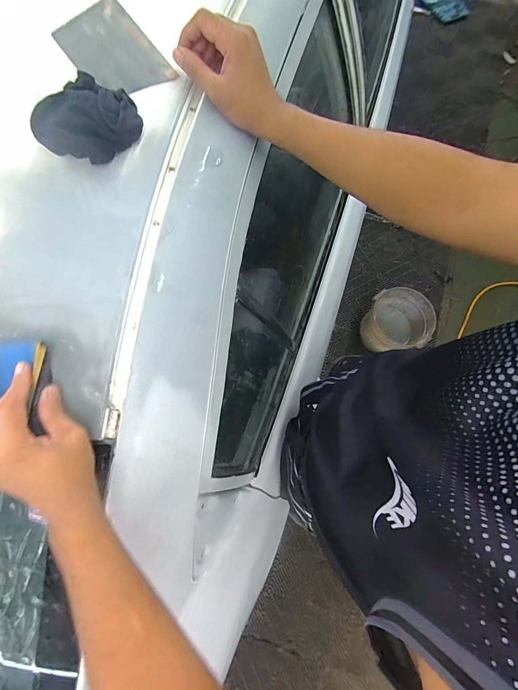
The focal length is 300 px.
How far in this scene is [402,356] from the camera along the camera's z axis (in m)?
0.407

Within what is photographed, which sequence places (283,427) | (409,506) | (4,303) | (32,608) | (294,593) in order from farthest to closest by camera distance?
(294,593) > (283,427) > (32,608) > (4,303) > (409,506)

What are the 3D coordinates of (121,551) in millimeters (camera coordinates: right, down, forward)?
(-131, 197, 283)

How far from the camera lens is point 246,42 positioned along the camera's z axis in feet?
1.018

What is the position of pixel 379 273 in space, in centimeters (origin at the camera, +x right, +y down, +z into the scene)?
(71.6, -42.5, 176.9)

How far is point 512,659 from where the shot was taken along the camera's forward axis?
0.395 feet

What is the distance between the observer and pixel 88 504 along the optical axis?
11.27 inches

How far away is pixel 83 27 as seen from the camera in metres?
0.353

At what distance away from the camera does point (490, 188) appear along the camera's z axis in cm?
28.0

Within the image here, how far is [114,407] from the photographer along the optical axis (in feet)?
1.167

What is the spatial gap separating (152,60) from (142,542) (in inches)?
23.86

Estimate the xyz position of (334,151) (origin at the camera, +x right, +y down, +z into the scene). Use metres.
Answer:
(0.087, -0.226, 0.346)

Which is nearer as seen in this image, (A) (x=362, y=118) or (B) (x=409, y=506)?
(B) (x=409, y=506)

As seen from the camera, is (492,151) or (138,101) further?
(492,151)

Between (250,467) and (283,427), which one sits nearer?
(250,467)

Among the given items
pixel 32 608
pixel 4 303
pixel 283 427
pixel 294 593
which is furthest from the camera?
pixel 294 593

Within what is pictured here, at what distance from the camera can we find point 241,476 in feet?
1.828

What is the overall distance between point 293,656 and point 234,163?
6.185 feet

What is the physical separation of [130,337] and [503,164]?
0.420 metres

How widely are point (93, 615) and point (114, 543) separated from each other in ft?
0.171

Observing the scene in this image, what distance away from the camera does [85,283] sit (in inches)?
13.06

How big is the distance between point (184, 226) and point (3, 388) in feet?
0.859

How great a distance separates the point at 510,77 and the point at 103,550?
119.09 inches
